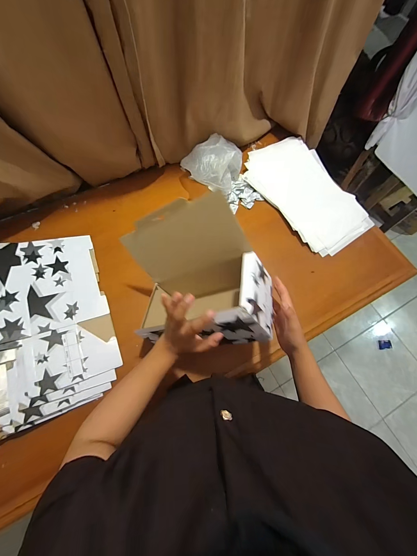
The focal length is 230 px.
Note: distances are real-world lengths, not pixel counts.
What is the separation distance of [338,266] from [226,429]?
65.0 centimetres

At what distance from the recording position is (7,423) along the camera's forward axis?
0.495m

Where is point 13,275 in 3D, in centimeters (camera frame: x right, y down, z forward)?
(-51.8, -0.6, 61.1)

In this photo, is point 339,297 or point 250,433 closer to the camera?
point 250,433

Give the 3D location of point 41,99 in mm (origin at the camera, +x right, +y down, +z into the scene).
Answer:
(-379, -405, 522)

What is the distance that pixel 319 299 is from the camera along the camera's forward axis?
2.276 ft

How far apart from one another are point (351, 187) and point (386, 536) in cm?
177.2

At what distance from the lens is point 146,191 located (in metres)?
0.836

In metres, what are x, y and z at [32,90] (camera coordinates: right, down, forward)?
(-0.381, -0.406, 0.498)

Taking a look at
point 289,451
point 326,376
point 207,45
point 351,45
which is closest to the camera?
point 289,451

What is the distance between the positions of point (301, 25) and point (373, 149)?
1.828 feet

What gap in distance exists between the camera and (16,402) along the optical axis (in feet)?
1.655

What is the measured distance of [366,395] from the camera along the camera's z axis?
48.92 inches

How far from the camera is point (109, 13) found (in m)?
0.426

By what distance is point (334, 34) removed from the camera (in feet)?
2.031

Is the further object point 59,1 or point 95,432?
point 59,1

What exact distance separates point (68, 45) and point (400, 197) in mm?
1760

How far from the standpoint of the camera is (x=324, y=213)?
77.8cm

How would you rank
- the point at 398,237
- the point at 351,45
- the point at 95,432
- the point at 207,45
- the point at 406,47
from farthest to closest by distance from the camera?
the point at 398,237 > the point at 406,47 > the point at 351,45 > the point at 207,45 > the point at 95,432

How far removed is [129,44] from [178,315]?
55.4cm

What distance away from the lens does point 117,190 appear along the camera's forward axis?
0.823 metres

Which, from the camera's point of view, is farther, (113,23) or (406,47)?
(406,47)
